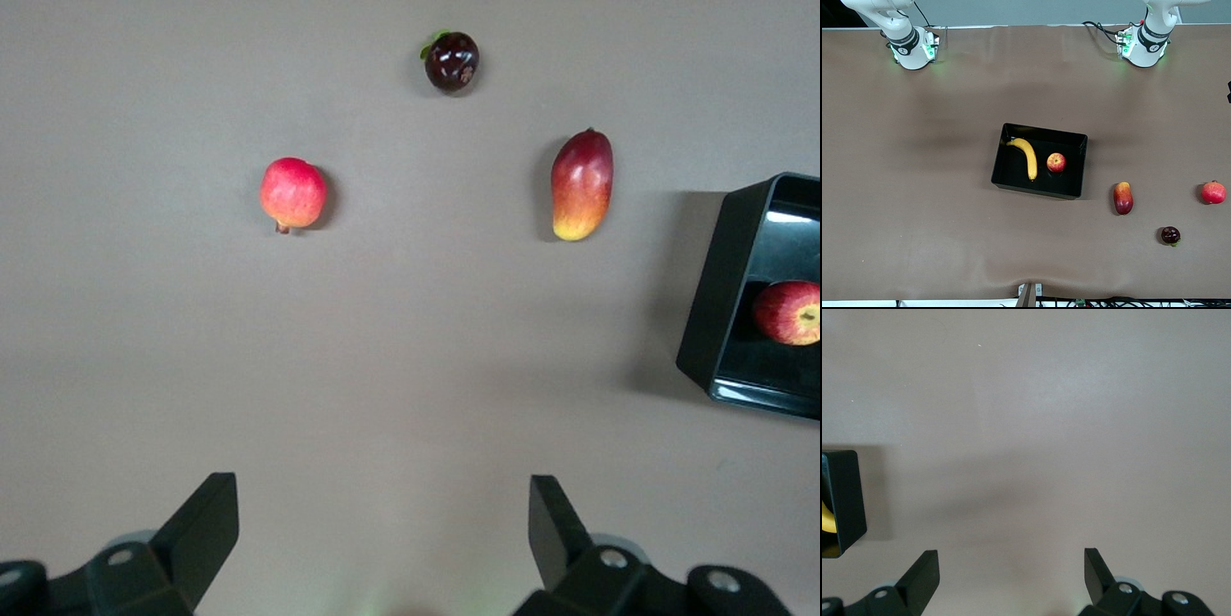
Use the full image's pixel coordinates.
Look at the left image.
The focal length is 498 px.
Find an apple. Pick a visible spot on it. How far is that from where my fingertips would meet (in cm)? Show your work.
Where the fingertips would meet: pixel (382, 501), depth ≈ 16.4 cm
Apple: pixel (790, 312), depth ≈ 53.7 cm
Forward = object depth − fingertip depth = 53.7 − 16.4 = 37.3 cm
Right of the fingertips ≈ 42.1 cm
Down from the fingertips ≈ -6.3 cm
Straight-line distance = √(forward² + right² + down²) = √(37.3² + 42.1² + (-6.3)²) = 56.6 cm
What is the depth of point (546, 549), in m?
0.131
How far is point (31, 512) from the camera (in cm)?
72.5
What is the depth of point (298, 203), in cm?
55.6
